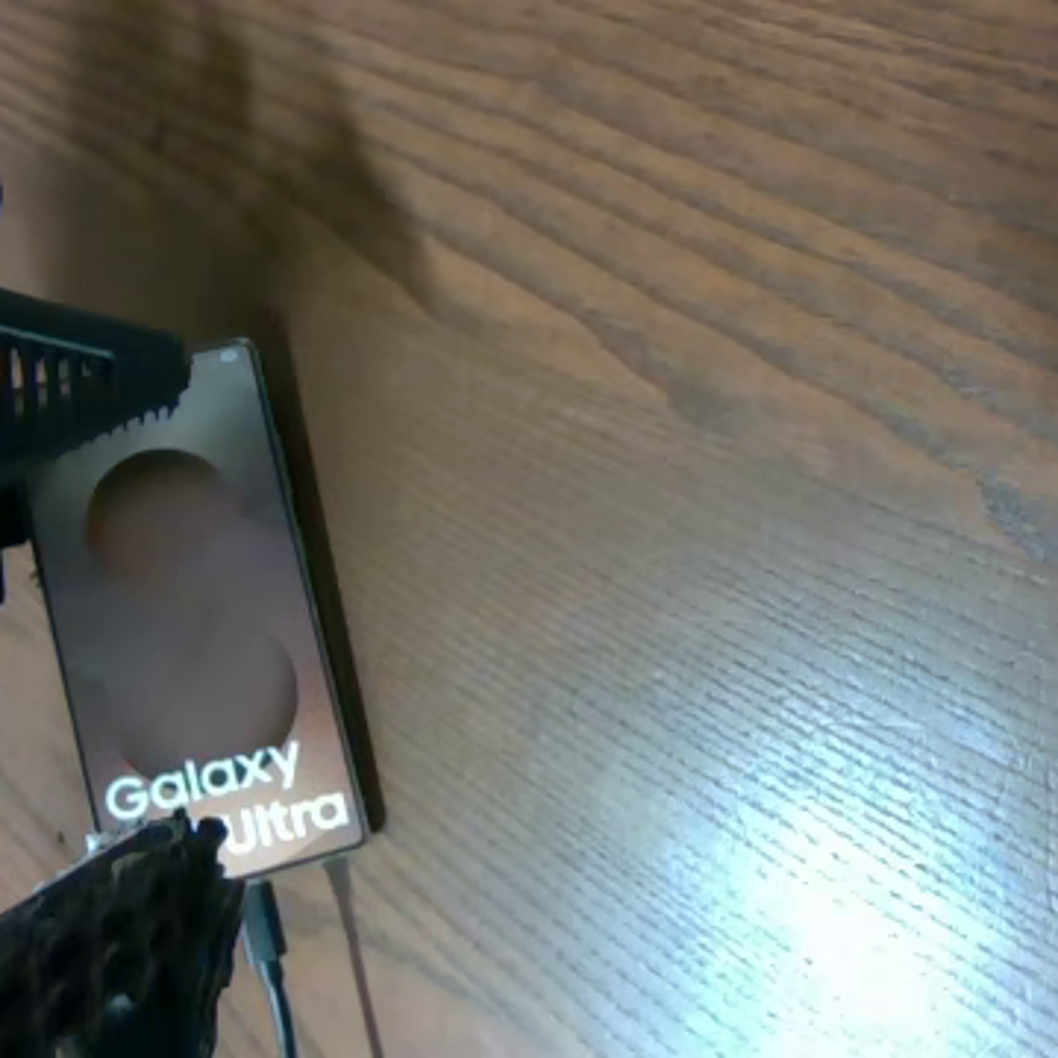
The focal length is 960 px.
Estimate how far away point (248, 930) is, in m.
0.31
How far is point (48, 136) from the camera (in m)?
0.36
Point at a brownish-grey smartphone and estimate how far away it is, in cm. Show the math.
Location: (207, 695)
Opposite edges: (59, 660), (314, 590)
Apparent span = √((314 − 59)² + (660 − 590)²) = 264 px
Real span ≈ 8.0 cm
Distance = focal length × real span ÷ apparent span = 960 × 8.0 ÷ 264 = 29.1 cm
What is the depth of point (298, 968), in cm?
31.4
